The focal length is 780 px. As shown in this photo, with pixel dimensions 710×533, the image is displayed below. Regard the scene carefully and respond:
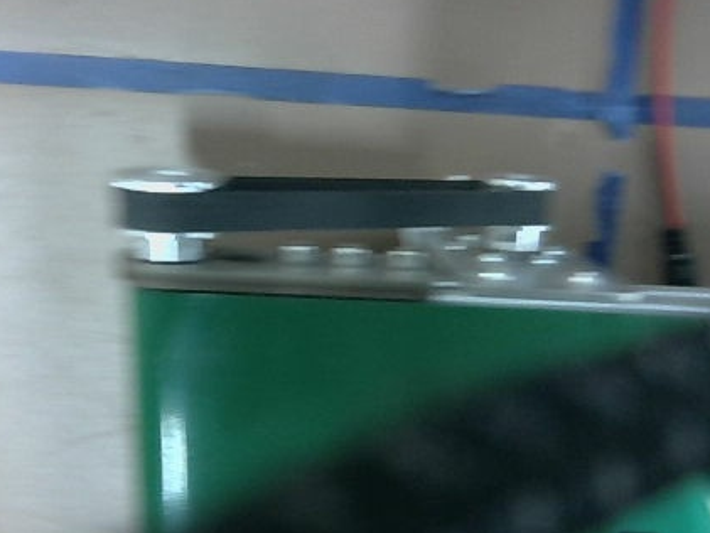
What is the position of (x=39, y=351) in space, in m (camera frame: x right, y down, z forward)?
(-0.110, 0.030, 0.267)

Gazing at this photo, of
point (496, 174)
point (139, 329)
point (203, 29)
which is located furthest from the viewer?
point (496, 174)

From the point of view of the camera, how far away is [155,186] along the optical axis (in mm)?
189

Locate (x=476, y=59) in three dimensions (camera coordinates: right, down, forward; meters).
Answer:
(0.039, -0.067, 0.257)

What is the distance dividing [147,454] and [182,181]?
0.074m

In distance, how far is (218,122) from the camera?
25.3 cm

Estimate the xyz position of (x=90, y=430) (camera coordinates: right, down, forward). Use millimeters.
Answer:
(-96, 60, 278)

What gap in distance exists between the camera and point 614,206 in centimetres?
27.6

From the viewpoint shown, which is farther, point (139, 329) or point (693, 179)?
point (693, 179)

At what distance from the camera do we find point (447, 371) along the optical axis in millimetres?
208

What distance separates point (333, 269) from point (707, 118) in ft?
0.494

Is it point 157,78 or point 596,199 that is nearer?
point 157,78

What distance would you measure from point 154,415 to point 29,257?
90mm

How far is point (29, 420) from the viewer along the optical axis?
0.274 meters

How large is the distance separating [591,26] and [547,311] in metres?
0.107

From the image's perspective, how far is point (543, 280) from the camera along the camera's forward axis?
214mm

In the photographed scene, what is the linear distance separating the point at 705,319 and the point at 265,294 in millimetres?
116

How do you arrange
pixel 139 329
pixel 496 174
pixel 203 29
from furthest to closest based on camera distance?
pixel 496 174, pixel 203 29, pixel 139 329

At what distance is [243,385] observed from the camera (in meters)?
0.202

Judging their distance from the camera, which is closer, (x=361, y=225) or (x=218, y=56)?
(x=361, y=225)

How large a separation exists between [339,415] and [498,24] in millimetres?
136

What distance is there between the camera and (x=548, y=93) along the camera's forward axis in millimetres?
263

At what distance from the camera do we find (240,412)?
20.4 centimetres
